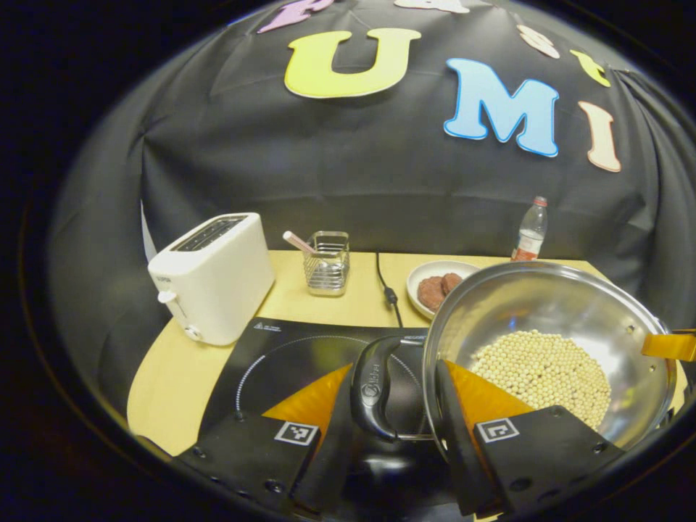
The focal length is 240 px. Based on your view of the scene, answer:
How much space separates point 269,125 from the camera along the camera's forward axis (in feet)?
1.48

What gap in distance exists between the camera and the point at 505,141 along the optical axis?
1.330 feet

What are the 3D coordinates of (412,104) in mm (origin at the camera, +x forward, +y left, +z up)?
(402, -125, 410)

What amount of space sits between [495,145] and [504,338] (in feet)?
1.70

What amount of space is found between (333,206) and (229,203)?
0.31 meters

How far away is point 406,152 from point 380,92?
18.7 cm

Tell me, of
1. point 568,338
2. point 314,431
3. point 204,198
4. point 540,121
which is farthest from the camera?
point 204,198

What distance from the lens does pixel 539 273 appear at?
0.19 meters

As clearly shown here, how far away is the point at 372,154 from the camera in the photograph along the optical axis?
47.9 centimetres

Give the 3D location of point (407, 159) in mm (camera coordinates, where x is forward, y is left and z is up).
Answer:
(474, -128, 269)

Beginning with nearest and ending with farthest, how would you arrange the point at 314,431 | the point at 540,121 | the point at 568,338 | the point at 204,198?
the point at 314,431
the point at 568,338
the point at 540,121
the point at 204,198

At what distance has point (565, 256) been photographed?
0.53m

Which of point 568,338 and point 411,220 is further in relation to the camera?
point 411,220

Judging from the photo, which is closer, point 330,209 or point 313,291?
point 313,291

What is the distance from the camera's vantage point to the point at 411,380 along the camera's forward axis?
21.8 cm

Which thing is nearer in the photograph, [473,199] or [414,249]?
[473,199]

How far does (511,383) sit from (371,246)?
1.692 feet

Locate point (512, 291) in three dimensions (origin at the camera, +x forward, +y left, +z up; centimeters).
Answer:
(19.3, -16.9, -3.6)

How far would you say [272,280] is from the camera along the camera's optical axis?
50.2 cm

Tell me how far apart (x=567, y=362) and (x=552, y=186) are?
1.928 feet

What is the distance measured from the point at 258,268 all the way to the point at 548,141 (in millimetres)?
812

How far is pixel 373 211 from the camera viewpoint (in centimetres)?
56.1

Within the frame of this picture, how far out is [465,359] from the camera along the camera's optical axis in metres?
0.17
